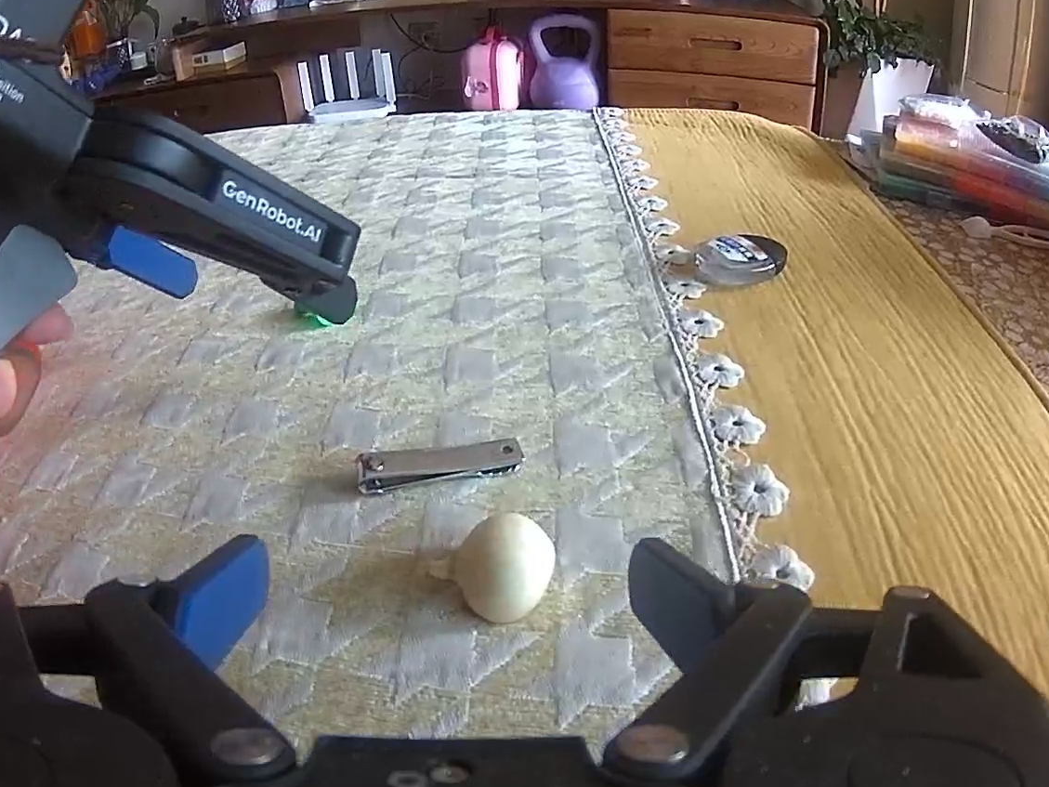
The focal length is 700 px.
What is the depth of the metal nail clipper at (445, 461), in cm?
24.0
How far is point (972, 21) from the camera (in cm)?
111.8
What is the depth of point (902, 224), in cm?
38.4
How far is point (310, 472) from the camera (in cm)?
24.6
